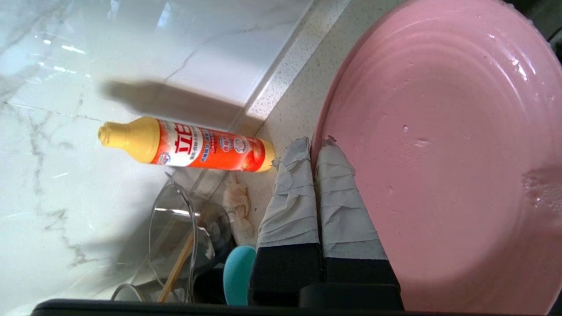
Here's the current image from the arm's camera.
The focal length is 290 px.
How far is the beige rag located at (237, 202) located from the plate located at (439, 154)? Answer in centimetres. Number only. 36.8
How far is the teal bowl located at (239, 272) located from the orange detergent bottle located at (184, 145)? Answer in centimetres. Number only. 21.7
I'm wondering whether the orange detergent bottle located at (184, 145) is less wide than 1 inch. no
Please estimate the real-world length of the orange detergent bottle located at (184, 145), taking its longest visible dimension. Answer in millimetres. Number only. 238
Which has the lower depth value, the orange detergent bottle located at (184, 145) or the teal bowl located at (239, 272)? orange detergent bottle
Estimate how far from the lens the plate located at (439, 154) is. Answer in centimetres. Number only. 18.1
